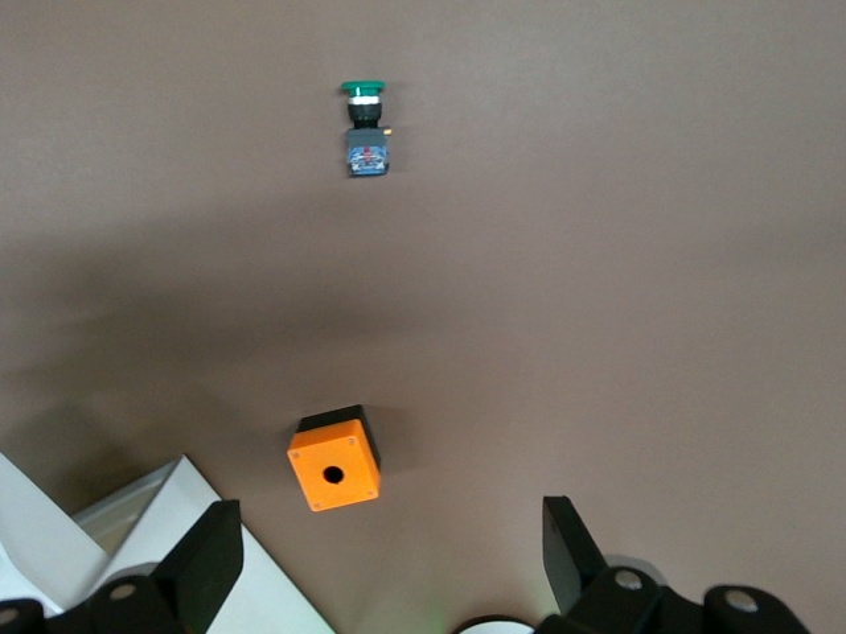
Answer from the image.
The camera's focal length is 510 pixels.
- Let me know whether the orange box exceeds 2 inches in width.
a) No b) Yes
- b) Yes
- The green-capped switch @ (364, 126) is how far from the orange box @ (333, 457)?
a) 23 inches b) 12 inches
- b) 12 inches
